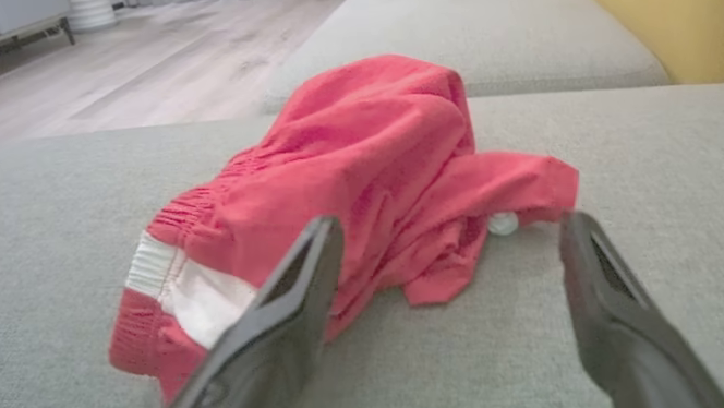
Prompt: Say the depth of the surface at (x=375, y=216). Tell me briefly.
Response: 0.231 m, roughly.

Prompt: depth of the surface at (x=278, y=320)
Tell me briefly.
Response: About 0.085 m.

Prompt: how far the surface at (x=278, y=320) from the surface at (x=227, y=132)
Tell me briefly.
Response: Just about 0.427 m.

